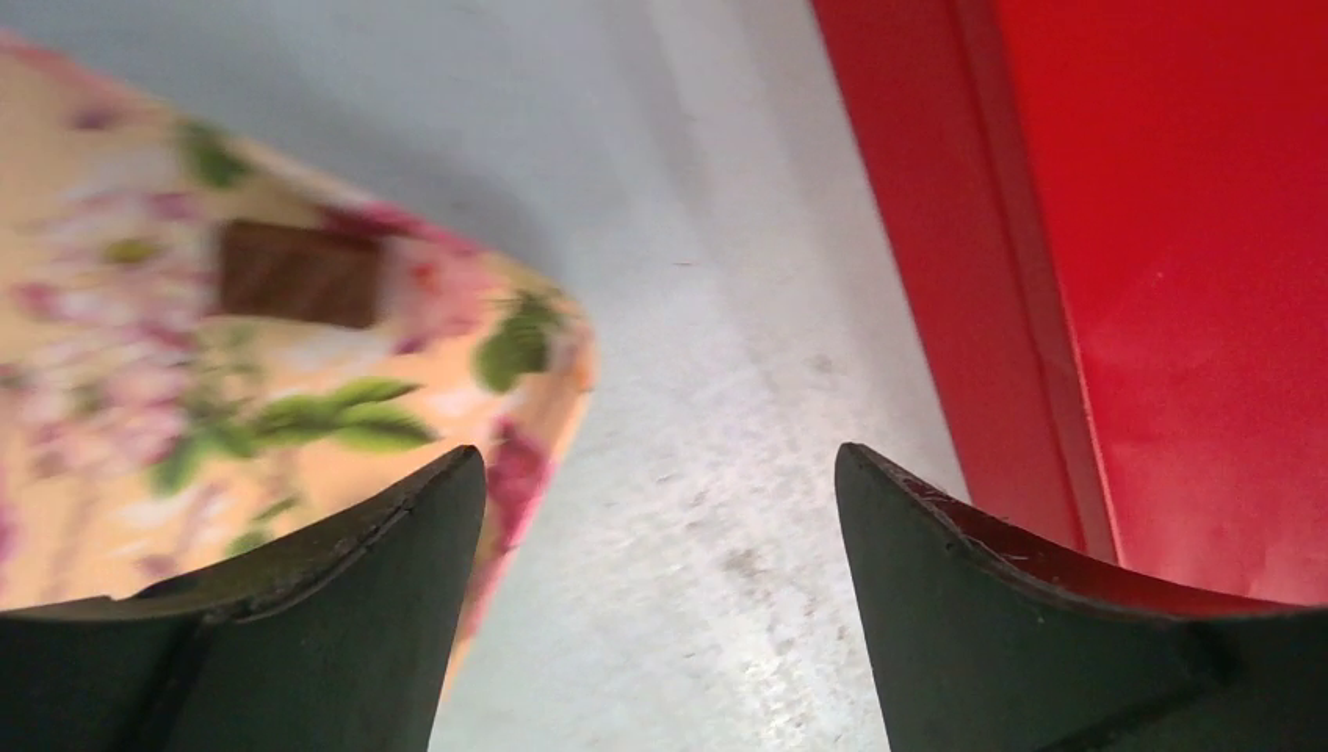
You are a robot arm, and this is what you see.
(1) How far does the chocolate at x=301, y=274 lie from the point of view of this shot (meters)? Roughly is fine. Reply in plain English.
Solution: Its depth is about 0.15 meters.
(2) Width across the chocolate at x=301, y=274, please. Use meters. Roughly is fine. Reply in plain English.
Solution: Something like 0.02 meters.
